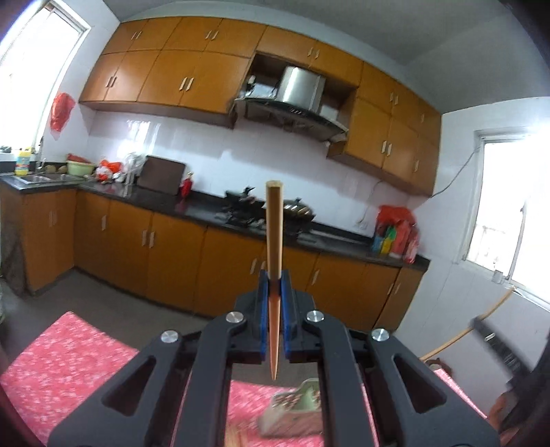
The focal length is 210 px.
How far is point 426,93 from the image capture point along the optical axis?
149.8 cm

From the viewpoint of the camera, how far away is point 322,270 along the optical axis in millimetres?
1430

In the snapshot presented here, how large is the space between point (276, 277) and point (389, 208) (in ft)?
7.18

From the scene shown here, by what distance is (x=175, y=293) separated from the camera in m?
1.32

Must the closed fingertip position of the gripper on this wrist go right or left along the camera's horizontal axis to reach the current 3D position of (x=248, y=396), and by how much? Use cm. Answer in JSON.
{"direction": "left", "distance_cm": 5.5}

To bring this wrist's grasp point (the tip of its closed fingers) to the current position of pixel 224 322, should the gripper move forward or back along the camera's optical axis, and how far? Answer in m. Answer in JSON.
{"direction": "back", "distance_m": 0.057}

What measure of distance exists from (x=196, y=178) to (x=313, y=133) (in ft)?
3.55

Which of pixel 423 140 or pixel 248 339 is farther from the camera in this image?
pixel 423 140

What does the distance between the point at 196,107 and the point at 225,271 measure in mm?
1184

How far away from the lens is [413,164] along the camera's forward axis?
1.59 m

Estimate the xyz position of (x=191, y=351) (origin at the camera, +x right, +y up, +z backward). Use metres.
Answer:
(-0.031, -0.047, -0.064)

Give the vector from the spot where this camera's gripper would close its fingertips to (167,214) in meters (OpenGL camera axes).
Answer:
(-0.674, 0.101, -1.085)

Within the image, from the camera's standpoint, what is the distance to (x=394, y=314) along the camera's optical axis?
1.63 meters

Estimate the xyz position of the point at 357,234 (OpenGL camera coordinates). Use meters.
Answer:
(0.844, -0.103, -2.022)

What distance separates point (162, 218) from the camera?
1215 mm

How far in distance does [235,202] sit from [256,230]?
0.28 m

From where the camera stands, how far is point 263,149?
5.824 ft

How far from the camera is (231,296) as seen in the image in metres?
1.38

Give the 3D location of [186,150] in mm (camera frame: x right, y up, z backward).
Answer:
(-777, 655, -1685)

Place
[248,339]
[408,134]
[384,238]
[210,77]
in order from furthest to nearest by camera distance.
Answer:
[384,238] → [408,134] → [210,77] → [248,339]

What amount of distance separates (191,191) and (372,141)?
5.249 feet

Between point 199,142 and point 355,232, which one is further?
point 355,232

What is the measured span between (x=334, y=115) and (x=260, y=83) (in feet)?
2.53

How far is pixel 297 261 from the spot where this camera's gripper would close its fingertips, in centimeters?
128.8

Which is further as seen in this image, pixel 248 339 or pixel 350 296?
pixel 350 296

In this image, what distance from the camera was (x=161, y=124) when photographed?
1.61m

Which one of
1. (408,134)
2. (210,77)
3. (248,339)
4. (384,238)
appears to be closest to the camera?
(248,339)
